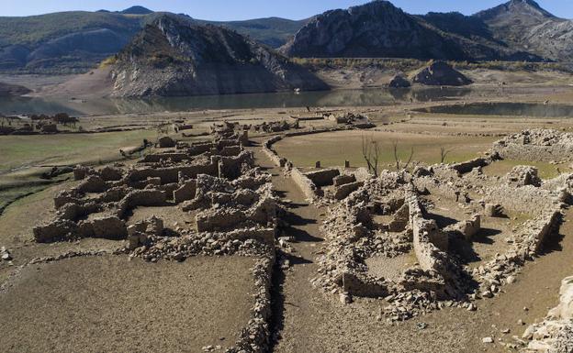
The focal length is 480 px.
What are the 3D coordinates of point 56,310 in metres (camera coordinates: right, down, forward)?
(-9.55, 5.56, 20.02)

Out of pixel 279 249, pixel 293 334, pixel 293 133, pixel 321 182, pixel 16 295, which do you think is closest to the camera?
pixel 293 334

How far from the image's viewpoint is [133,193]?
3512 cm

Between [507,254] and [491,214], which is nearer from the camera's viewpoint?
[507,254]

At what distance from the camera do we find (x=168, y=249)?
2461 cm

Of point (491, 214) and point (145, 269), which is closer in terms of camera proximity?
point (145, 269)

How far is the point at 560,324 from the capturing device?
15281 mm

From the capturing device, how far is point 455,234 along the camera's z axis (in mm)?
25906

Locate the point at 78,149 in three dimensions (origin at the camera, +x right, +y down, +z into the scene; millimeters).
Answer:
(-27279, -3493, 63250)

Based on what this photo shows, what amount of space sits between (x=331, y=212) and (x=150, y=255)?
11931 mm

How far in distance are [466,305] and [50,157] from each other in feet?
171

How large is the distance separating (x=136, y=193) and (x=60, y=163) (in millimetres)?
22696

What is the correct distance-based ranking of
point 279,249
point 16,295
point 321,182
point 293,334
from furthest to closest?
1. point 321,182
2. point 279,249
3. point 16,295
4. point 293,334

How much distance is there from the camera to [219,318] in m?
18.8

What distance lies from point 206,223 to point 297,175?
1547cm

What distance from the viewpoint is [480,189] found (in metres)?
34.3

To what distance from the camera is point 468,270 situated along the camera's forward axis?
71.9ft

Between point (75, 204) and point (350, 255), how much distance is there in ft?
65.7

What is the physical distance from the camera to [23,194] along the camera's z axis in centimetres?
4081

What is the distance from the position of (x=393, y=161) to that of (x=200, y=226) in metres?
29.5

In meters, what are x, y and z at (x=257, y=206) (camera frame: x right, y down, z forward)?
(-1.69, 1.77, 28.09)

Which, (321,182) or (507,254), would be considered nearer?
(507,254)

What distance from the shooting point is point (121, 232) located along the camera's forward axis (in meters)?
28.5
